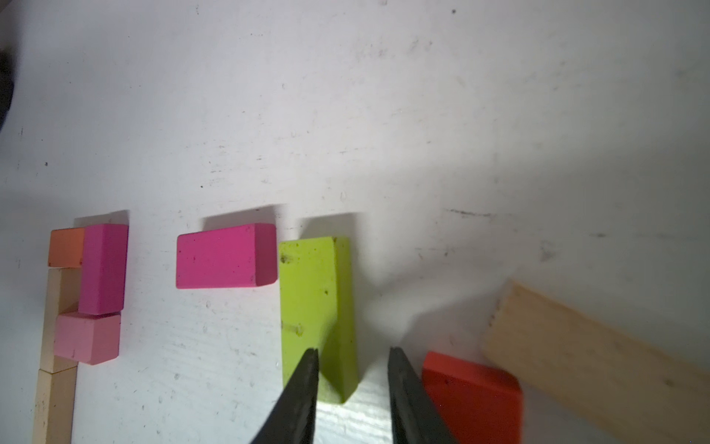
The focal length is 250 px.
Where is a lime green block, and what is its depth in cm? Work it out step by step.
Location: (314, 261)
Endpoints: (281, 323), (354, 319)
Size in the image = √((354 - 281)² + (323 - 319)²) = 73 px
Real size ≈ 3.2 cm
Depth = focal length · real size / size in the image = 250 · 3.2 / 73 = 11.0 cm
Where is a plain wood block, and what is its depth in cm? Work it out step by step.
Location: (632, 389)
Endpoints: (584, 417), (623, 334)
Size in the image = √((623 - 584)² + (417 - 334)²) = 92 px
Real size ≈ 2.4 cm
Depth = focal length · real size / size in the image = 250 · 2.4 / 92 = 6.5 cm
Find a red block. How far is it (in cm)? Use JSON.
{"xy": [474, 392], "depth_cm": 7.9}
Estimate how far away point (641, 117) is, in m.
0.079
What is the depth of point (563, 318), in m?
0.072
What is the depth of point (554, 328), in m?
0.072
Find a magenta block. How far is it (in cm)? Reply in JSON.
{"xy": [227, 258], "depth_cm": 12.5}
